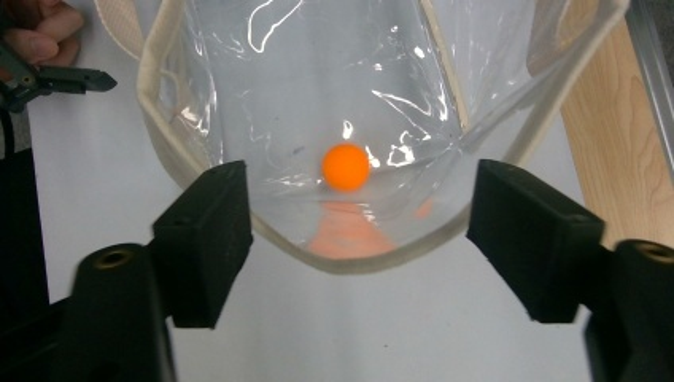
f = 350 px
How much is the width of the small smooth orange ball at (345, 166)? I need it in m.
My estimate is 0.038 metres.
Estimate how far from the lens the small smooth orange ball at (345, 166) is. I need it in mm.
Its depth is about 290 millimetres.
